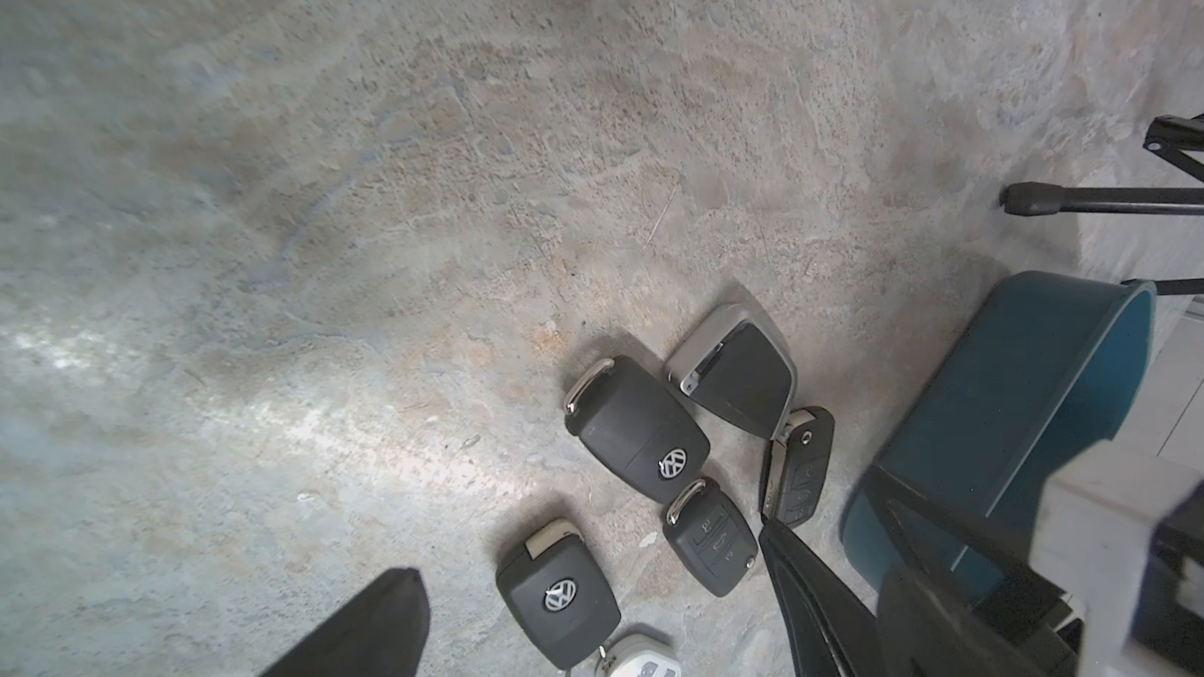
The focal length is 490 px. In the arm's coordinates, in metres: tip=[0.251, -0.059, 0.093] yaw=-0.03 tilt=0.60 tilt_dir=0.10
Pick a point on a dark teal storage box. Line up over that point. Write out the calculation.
Dark teal storage box: pixel (1036, 394)
Going straight down, the gripper lands at: (511, 388)
Gap right in the image ≈ 0.261 m
Gap up in the image ≈ -0.061 m
Image right, in the arm's axes = (cos(yaw), sin(yaw)) = (cos(-0.03), sin(-0.03)) = (1.000, -0.030)
Image up, in the arm's axes = (-sin(yaw), cos(yaw)) = (0.030, 1.000)
Move = gap right · image right + gap up · image up = 0.261 · (1.000, -0.030) + (-0.061) · (0.030, 1.000) = (0.259, -0.069) m
Goal = tip + move = (0.251, -0.059) + (0.259, -0.069) = (0.510, -0.128) m
Length of the move = √(0.259² + (-0.069)²) = 0.268 m
Lined up before the move (within 0.02 m)? 0.268 ≥ 0.02, so no
